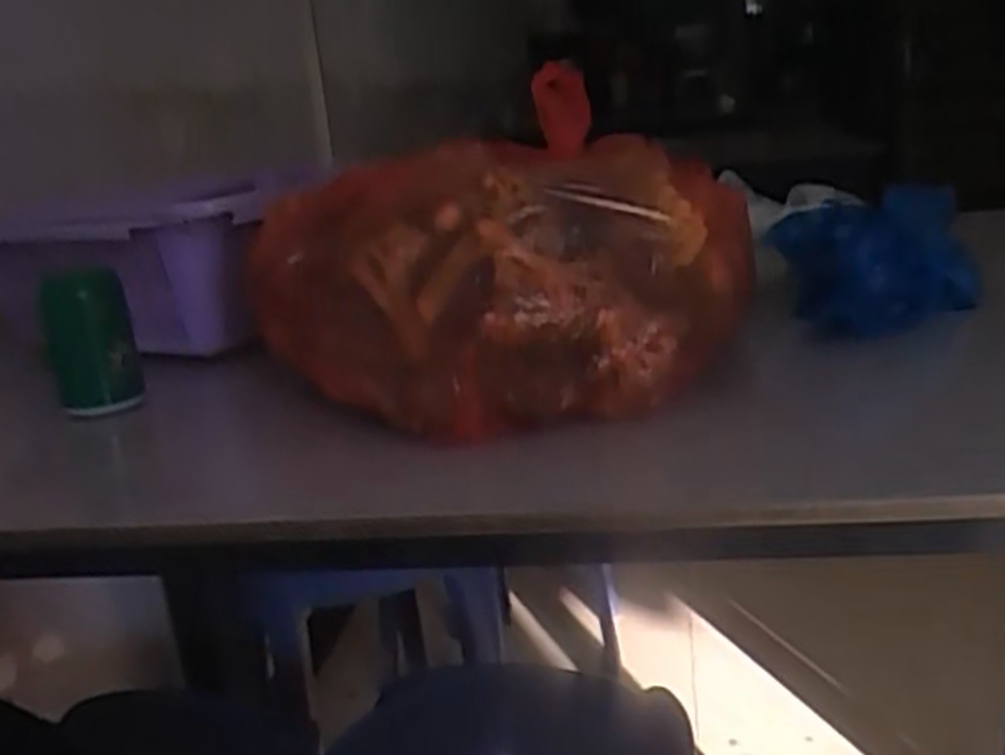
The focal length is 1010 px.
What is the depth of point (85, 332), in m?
0.589
